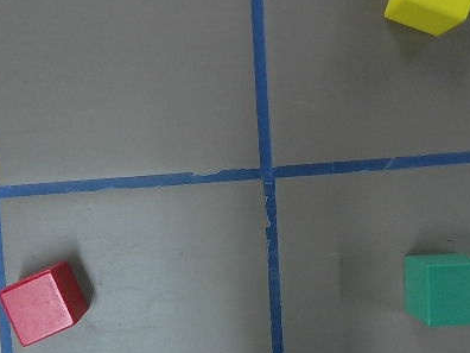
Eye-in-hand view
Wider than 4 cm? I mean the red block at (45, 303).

Yes

